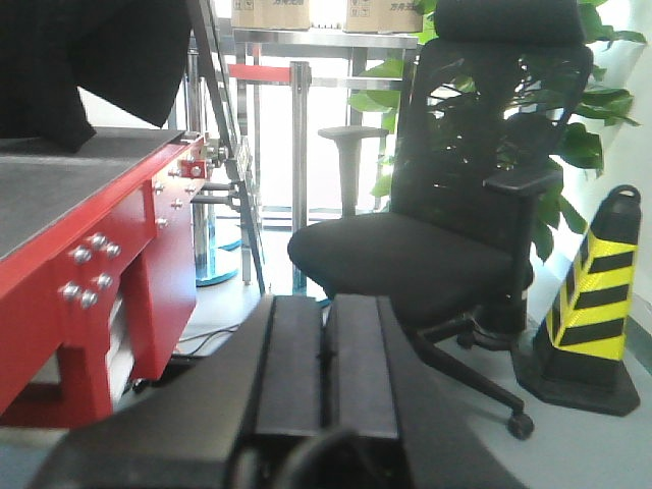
> Please report the distance between the lens and the point at column 388, row 112.
1.86 meters
> Please report the distance between the lens and the point at column 338, row 246.
1.25 meters
> Please report the distance between the lens and the point at column 537, row 400.
1.39 meters
> Please report the distance between the lens and the point at column 310, row 232.
1.31 meters
> Please report the distance between the lens and the point at column 499, row 406.
1.36 meters
> Please report the distance between the lens and the point at column 352, row 395.
0.08 meters
